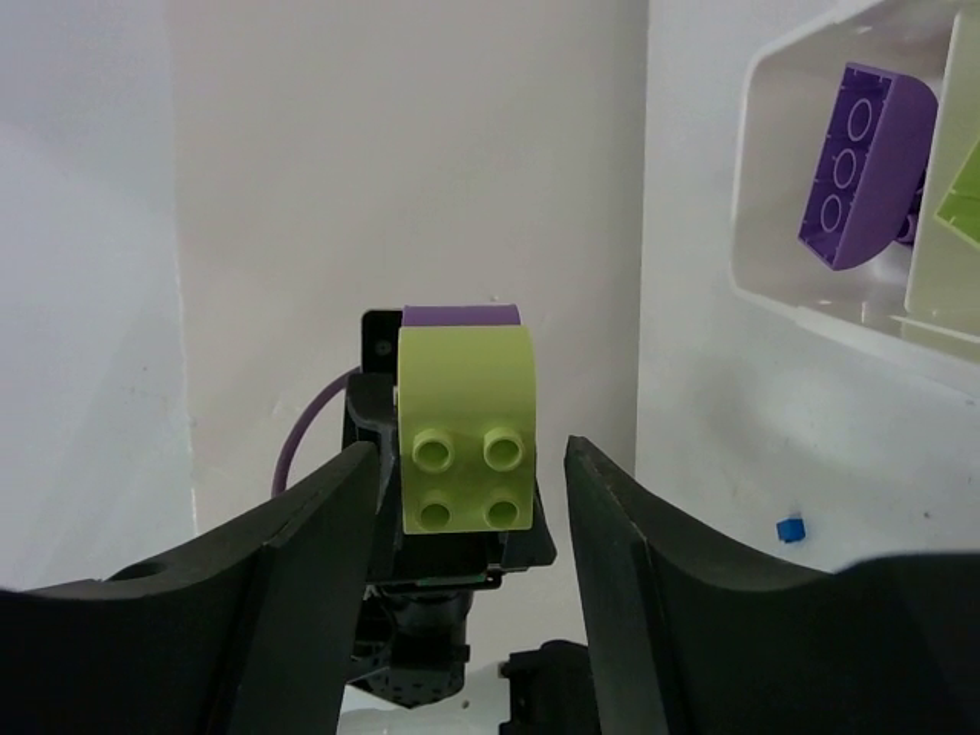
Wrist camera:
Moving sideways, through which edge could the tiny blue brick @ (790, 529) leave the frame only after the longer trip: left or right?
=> left
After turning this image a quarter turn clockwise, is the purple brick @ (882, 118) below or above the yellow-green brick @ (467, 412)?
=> below
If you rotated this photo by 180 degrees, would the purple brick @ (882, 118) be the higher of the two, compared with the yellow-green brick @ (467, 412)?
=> no
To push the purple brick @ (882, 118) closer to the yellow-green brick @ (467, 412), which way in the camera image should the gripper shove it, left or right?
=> left
